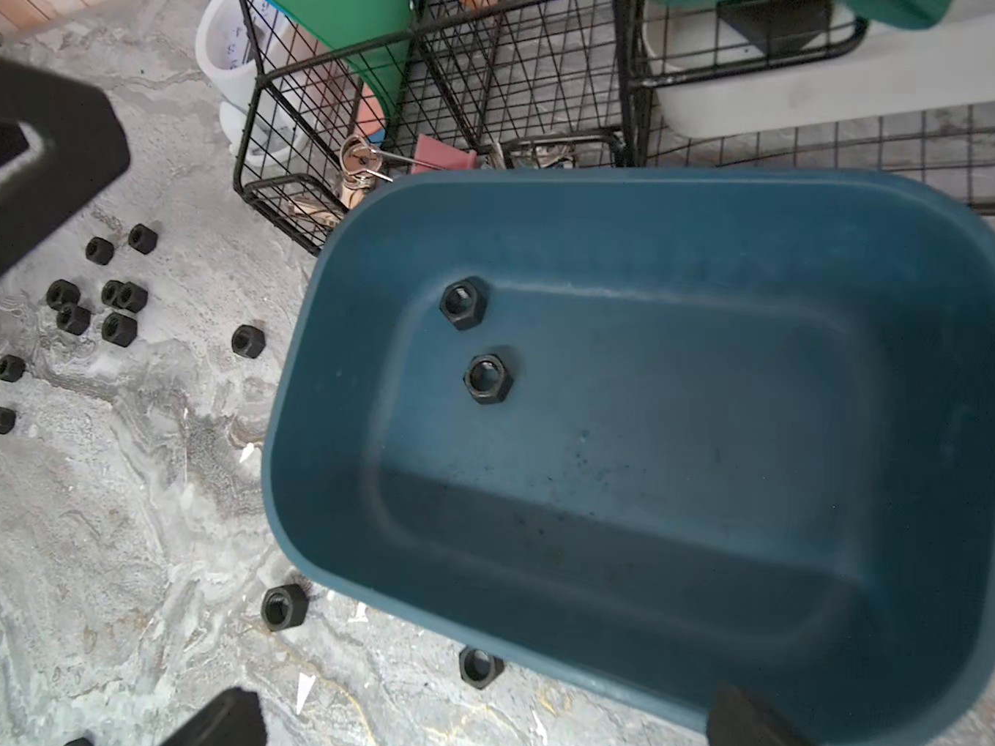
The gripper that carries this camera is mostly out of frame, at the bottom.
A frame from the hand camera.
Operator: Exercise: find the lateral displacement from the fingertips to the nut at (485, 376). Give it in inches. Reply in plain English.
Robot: Something like 0.2 inches to the left.
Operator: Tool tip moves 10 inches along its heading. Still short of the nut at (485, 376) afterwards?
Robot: No.
